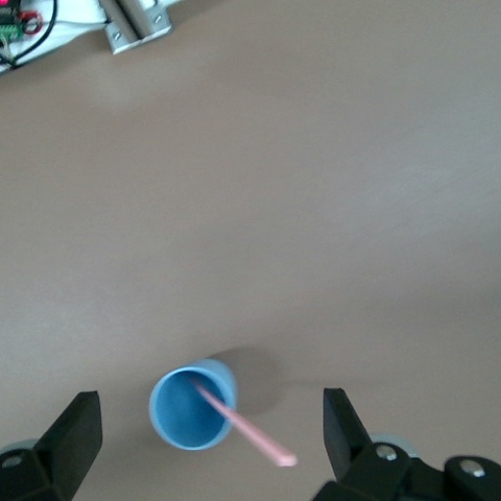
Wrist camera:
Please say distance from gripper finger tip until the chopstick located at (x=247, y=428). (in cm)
16.1 centimetres.
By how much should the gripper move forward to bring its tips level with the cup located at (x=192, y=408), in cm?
26.6 centimetres.
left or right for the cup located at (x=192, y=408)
Left.
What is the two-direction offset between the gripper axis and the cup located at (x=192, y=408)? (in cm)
Left 3.9 centimetres and down 14.5 centimetres.
